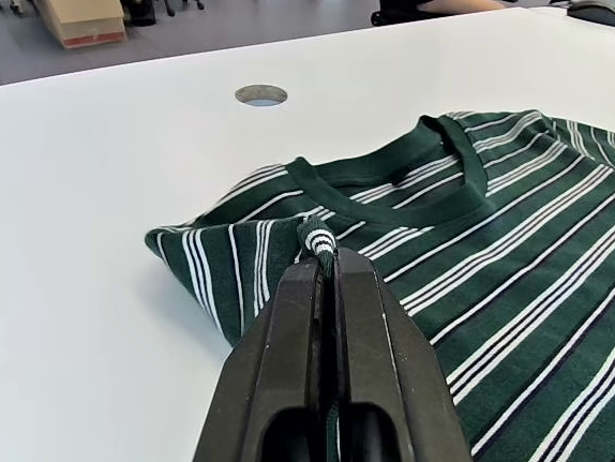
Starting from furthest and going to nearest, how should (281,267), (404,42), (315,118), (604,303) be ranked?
(404,42) → (315,118) → (604,303) → (281,267)

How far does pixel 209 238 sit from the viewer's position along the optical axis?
5.63 inches

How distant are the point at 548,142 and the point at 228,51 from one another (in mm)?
377

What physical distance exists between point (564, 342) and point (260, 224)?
0.158 meters

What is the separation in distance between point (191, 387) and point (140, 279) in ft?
0.239

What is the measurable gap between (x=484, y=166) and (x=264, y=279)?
0.218 metres

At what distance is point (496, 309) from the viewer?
0.529ft

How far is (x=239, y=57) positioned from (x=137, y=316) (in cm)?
37.5

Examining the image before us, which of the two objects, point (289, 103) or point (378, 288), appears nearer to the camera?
point (378, 288)

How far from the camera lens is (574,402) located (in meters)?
0.141

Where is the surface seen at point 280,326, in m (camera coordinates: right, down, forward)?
(-0.006, 0.020, 0.065)

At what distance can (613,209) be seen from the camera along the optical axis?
0.774 feet

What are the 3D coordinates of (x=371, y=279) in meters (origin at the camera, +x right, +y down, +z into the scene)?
(0.015, 0.012, 0.077)

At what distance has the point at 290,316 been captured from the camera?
67mm

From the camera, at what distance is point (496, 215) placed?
22.3 centimetres

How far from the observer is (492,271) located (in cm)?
18.5

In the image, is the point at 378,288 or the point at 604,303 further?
the point at 604,303

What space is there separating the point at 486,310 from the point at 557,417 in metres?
0.051

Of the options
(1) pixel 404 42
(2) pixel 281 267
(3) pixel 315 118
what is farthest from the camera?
(1) pixel 404 42

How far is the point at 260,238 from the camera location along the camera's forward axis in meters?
0.137

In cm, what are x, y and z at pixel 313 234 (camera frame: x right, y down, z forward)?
(0.2, 0.1, 11.2)

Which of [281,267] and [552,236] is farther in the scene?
[552,236]

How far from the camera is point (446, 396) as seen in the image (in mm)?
53
